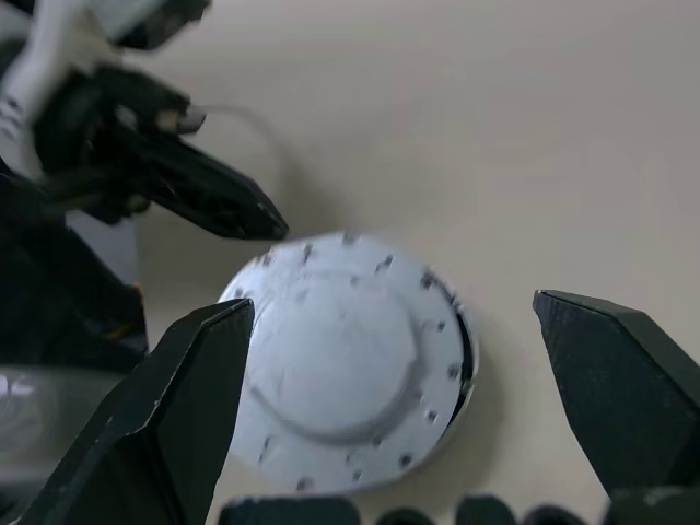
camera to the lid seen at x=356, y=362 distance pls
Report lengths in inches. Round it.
6in.
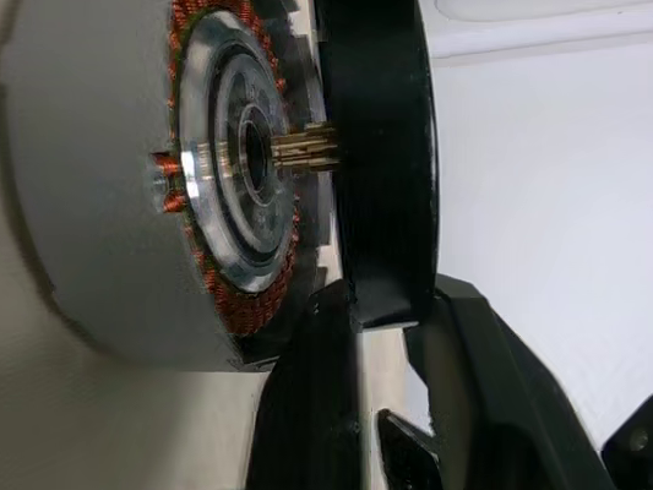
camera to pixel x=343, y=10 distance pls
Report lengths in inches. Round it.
3in.
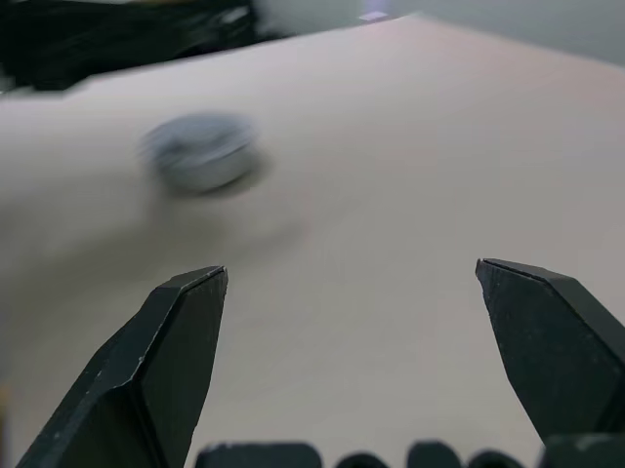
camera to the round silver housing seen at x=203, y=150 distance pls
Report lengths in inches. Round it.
12in.
